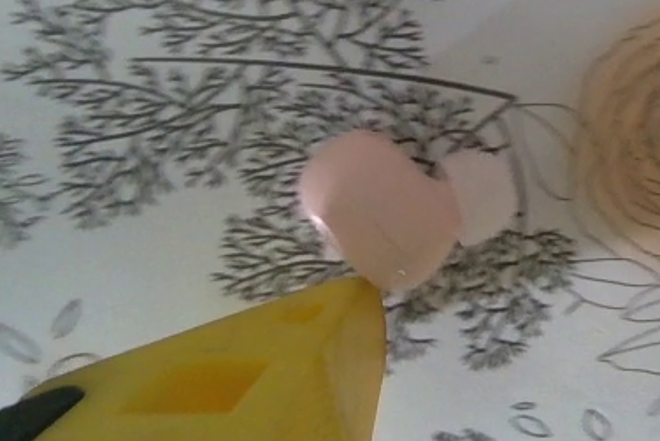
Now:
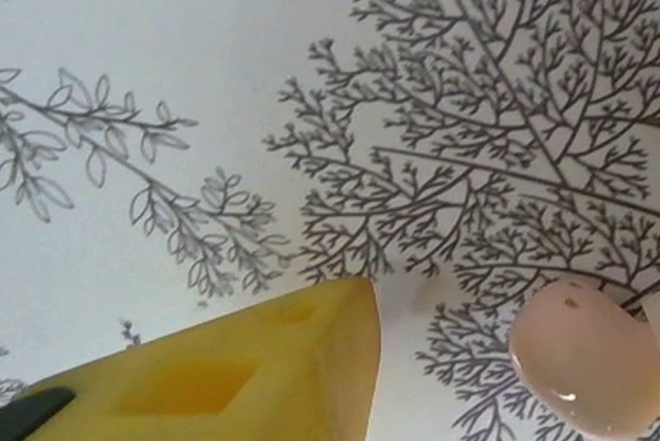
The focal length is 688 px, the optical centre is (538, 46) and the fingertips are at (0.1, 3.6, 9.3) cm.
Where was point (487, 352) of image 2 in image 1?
[289, 257]
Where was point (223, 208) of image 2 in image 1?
out of view
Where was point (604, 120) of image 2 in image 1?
out of view
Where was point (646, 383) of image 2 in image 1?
[446, 235]
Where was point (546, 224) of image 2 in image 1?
[330, 110]
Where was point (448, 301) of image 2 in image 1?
[239, 210]
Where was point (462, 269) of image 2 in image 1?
[249, 173]
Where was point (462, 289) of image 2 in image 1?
[251, 194]
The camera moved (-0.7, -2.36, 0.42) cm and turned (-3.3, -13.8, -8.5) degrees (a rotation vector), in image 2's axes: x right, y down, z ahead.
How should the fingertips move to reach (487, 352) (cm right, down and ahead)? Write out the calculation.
In image 1: (289, 257)
Lens distortion: small
With the camera's turn undone = (289, 257) rotated by (3.3, 13.8, 8.5) degrees = (443, 179)
Shift in y = 179 - 352 = -173 px
Pixels from centre = 179 - 46 = 133 px
Depth = (focal length · move down - pixels from centre · move ahead) / shift = (688 · (-2.36) - 133 · 0.42) / (-173) = (-1623.68 - 55.86) / (-173) = -1679.54 / (-173) = 9.7 cm
Right of the camera = (x - centre x) · depth / focal length = (487 - 538) · 9.7 / 688 = -0.7 cm
Down from the camera = (y - centre y) · depth / focal length = (352 - 46) · 9.7 / 688 = 4.3 cm
Offset = (right, down, depth) - fingertips = (-0.7, 4.3, 9.7) - (0.1, 3.6, 9.3) = (-0.8, 0.7, 0.4) cm
Between the fingers? yes
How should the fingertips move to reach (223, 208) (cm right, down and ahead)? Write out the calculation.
In image 1: out of view, so can't triangulate
Depth ≈ 9.6 cm
Right of the camera = (x - centre x) · depth / focal length = (223 - 538) · 9.6 / 688 = -4.4 cm
Down from the camera = (y - centre y) · depth / focal length = (208 - 46) · 9.6 / 688 = 2.3 cm
Offset = (right, down, depth) - fingertips = (-4.4, 2.3, 9.6) - (0.1, 3.6, 9.3) = (-4.5, -1.3, 0.3) cm
Between the fingers? maybe
